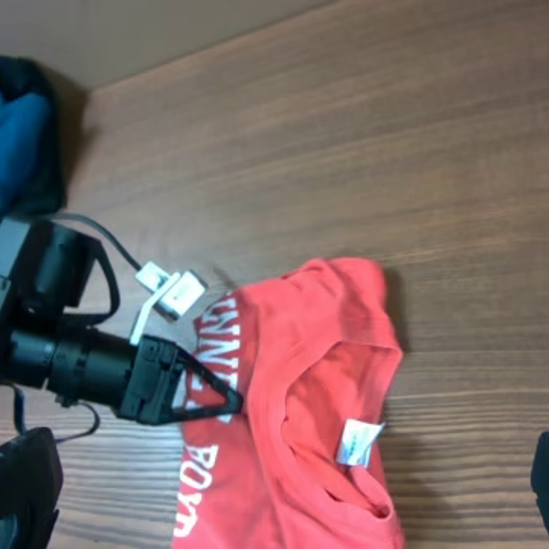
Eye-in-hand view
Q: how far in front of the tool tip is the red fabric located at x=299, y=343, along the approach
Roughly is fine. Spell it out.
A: two hundred eighty-six millimetres
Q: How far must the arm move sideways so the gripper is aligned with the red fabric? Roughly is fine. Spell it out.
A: left: seven millimetres
